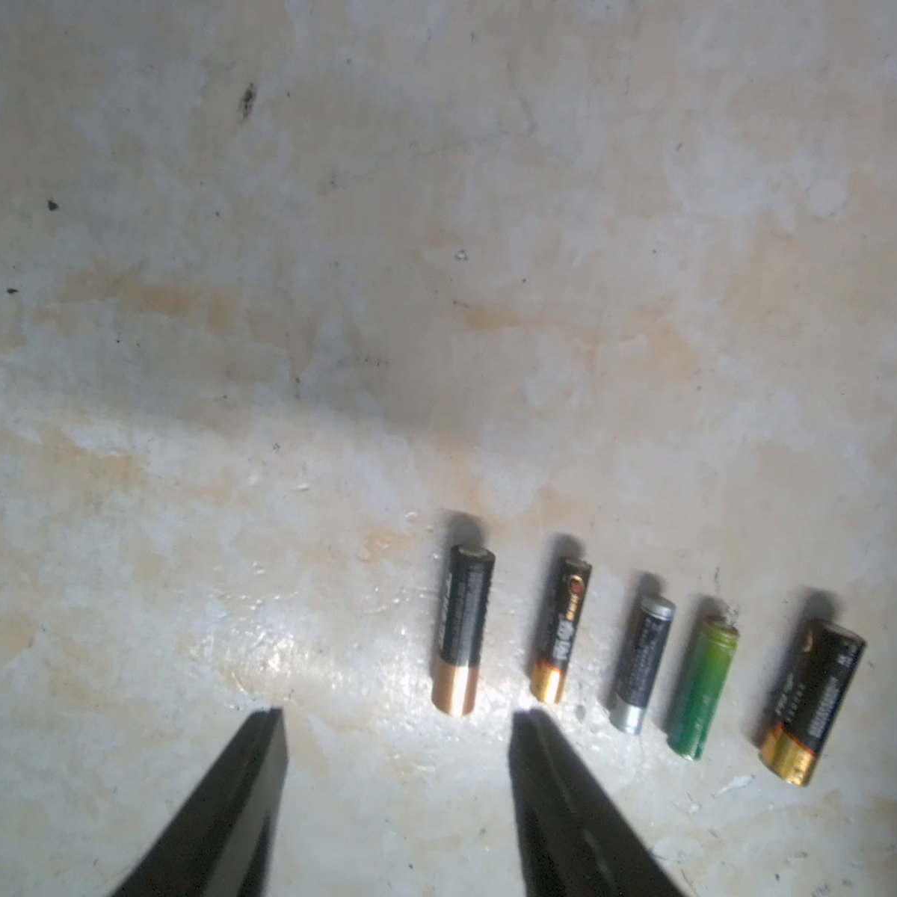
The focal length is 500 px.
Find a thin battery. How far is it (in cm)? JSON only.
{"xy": [654, 611], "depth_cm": 15.5}
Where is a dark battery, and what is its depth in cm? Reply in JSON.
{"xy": [828, 655], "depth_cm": 15.4}
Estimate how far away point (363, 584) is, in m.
0.16
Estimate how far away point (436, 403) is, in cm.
15.3
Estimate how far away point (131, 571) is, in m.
0.16
